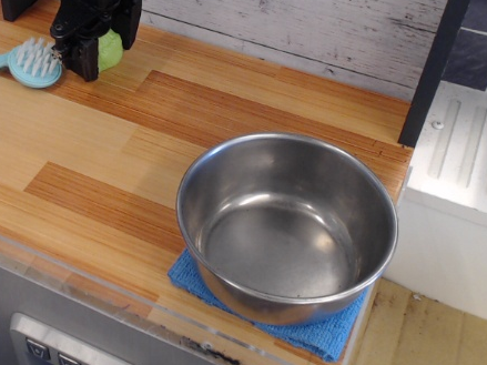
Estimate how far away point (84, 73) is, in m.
0.502
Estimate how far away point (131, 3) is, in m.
0.507
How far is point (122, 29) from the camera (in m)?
0.535
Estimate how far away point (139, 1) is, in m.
0.510
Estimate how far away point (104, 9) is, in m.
0.474
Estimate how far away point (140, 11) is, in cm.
52.1
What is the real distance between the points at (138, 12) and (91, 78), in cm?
6.2
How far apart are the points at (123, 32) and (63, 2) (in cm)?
7.6
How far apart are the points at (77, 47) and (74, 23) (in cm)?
2.1
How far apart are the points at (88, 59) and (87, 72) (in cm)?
1.6
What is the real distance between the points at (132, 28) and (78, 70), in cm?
5.5
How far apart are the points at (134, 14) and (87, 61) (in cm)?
5.9
